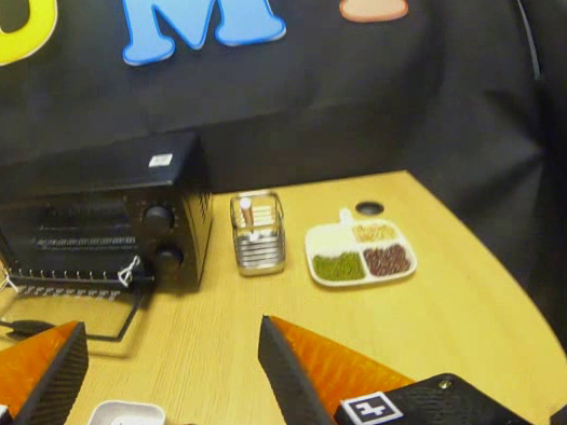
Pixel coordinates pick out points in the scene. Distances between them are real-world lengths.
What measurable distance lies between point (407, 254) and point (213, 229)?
1.135ft

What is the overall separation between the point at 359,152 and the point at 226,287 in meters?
0.440

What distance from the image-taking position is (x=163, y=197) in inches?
15.48

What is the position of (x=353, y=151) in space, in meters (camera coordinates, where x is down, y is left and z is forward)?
(-0.142, -0.156, 0.729)

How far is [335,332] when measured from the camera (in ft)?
1.261

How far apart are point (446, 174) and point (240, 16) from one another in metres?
0.604

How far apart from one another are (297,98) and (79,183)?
45.5 cm

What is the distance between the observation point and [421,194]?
2.242ft

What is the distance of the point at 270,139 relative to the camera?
0.694m

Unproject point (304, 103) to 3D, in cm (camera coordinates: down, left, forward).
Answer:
(-24.4, -5.1, 66.6)

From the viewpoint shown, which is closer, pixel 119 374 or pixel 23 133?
pixel 119 374

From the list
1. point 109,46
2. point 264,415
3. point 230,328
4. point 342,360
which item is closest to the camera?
point 342,360

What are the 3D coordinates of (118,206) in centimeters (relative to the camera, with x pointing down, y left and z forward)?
(-0.6, 20.2, 39.0)

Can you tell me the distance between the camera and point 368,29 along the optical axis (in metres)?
0.609

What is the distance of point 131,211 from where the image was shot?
1.291 feet

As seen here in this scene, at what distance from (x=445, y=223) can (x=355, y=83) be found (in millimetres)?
353

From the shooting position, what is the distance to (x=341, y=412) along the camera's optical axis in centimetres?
8.2

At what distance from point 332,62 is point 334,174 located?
26.6cm

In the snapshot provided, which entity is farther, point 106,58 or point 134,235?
point 106,58

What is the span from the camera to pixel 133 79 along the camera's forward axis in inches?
23.51

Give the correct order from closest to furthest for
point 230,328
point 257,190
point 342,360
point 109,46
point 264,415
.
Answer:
point 342,360
point 264,415
point 230,328
point 109,46
point 257,190

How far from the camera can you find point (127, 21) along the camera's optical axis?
21.13 inches

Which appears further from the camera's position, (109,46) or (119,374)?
(109,46)
